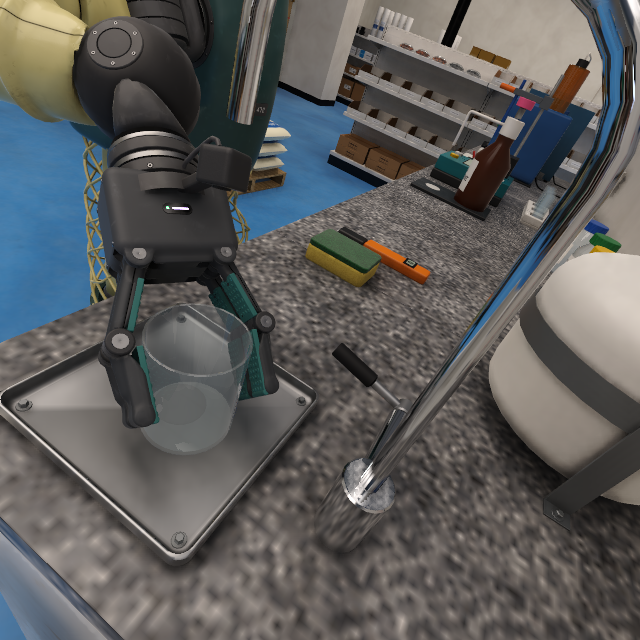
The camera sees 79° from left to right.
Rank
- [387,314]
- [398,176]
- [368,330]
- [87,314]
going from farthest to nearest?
[398,176] → [387,314] → [368,330] → [87,314]

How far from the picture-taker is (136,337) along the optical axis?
1.122 ft

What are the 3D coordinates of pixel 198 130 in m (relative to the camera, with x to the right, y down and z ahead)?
(-0.276, -0.431, 0.872)

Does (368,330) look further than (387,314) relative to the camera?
No

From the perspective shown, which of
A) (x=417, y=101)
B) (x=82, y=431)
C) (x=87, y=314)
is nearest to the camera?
(x=82, y=431)

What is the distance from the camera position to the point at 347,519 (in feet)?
0.764

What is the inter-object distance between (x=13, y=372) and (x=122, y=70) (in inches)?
8.95

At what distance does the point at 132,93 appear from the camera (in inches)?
9.83

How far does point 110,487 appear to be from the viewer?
24.3 cm

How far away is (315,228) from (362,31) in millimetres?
8711

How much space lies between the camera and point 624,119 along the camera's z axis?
0.110 meters

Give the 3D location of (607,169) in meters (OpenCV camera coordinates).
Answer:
(0.087, -0.046, 0.116)

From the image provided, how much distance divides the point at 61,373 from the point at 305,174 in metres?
3.743

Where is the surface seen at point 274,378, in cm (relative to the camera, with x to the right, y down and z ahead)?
(-3.1, 4.0, 26.4)

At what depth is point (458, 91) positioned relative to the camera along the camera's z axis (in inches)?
147.22

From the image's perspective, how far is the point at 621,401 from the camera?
288mm

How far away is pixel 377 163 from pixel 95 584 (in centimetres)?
430.2

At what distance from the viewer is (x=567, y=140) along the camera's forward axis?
1.799m

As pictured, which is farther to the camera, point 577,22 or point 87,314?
point 577,22

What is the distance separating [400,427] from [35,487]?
22.2 cm

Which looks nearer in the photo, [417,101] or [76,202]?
[76,202]

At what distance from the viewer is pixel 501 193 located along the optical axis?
1141 millimetres

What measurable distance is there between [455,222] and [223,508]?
0.856 meters
